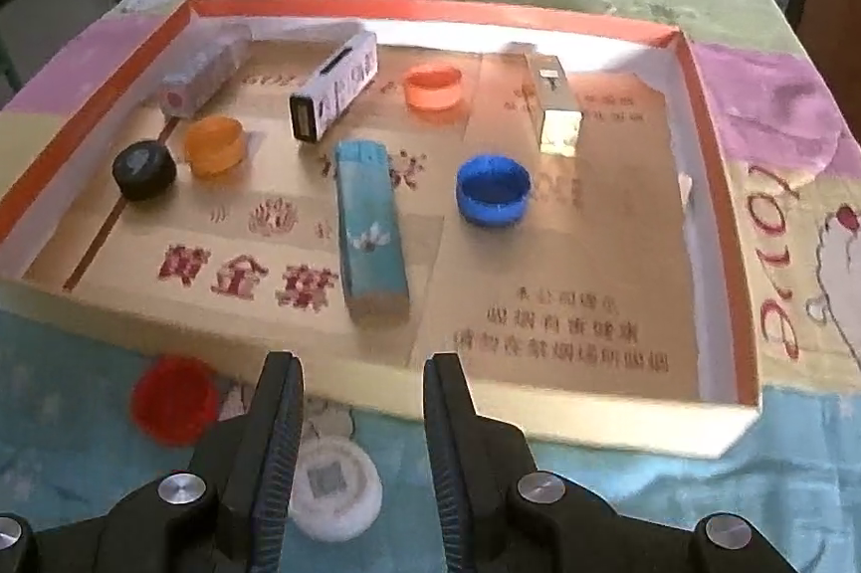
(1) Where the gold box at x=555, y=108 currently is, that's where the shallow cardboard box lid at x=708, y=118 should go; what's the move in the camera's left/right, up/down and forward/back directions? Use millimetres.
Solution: left 65, up 5, forward 26
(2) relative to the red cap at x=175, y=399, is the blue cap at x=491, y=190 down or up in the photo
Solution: up
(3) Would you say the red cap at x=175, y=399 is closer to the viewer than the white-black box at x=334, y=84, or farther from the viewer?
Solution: closer
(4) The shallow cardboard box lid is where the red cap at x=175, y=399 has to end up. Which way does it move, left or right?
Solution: right
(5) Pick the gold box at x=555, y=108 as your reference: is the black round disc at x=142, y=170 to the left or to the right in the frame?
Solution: left
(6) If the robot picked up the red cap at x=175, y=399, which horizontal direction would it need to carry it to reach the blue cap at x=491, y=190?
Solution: right
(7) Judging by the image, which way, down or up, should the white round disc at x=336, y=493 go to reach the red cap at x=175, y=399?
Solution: up
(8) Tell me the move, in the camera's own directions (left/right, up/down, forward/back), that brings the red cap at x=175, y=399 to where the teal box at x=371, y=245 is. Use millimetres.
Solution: right 66, up 51, forward 32
